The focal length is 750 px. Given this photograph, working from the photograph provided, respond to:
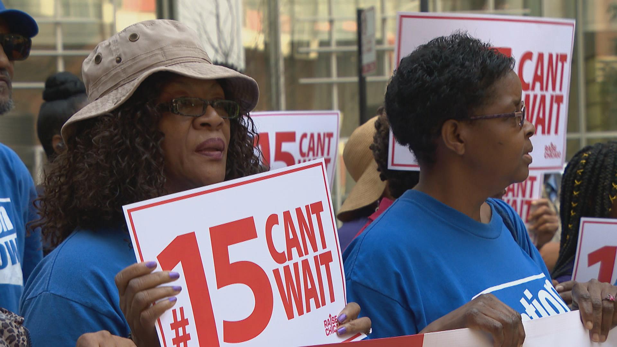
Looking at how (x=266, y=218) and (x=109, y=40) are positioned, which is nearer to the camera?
(x=266, y=218)

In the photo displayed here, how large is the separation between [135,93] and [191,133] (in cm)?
20

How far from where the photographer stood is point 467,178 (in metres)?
2.24

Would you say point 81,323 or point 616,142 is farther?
point 616,142

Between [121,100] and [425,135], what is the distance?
900 millimetres

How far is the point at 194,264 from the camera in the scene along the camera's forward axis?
67.2 inches

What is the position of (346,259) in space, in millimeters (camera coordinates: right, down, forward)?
(108, 247, 2135)

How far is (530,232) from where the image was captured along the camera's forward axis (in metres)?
4.47

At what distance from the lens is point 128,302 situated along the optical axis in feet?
5.27

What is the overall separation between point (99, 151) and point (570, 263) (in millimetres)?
2039

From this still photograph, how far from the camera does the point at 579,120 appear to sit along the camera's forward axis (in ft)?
39.1

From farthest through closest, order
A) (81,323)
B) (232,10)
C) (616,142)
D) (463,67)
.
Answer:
(232,10), (616,142), (463,67), (81,323)

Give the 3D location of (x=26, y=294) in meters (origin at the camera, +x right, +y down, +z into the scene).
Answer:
(-0.77, 0.33, 2.03)

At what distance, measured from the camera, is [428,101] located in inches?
87.0

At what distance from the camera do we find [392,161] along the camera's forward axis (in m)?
3.17

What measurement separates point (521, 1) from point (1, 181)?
416 inches

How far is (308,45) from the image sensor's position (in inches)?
465

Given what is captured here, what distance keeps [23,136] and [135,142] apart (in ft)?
26.8

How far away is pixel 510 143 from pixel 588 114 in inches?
416

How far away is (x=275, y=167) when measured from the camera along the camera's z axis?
4.68 m

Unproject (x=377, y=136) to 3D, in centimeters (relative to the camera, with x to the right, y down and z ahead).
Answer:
(33, -17, 352)

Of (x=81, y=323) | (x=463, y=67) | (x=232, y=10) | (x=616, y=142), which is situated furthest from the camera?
(x=232, y=10)

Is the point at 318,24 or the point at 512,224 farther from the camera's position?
the point at 318,24
